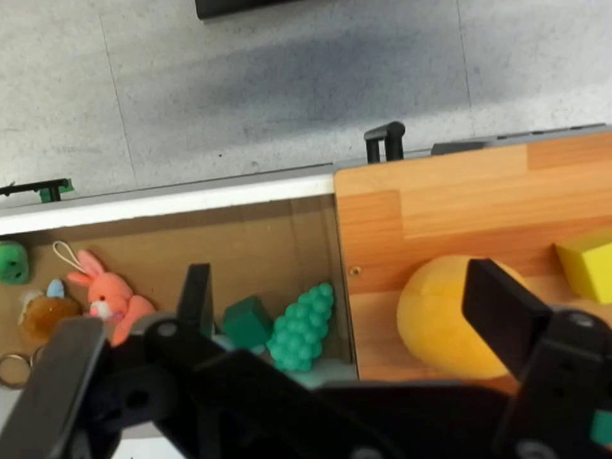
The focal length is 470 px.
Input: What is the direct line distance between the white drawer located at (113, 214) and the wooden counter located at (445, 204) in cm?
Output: 20.8 cm
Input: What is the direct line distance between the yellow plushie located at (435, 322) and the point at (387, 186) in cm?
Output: 8.4 cm
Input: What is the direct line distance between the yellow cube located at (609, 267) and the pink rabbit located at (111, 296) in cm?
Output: 33.0 cm
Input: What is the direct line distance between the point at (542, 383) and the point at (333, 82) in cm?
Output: 77.8 cm
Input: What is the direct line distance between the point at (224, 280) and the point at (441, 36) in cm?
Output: 61.5 cm
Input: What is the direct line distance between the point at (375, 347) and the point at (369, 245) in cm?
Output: 6.5 cm
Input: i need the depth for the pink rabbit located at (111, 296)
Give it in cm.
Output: 36.5 cm
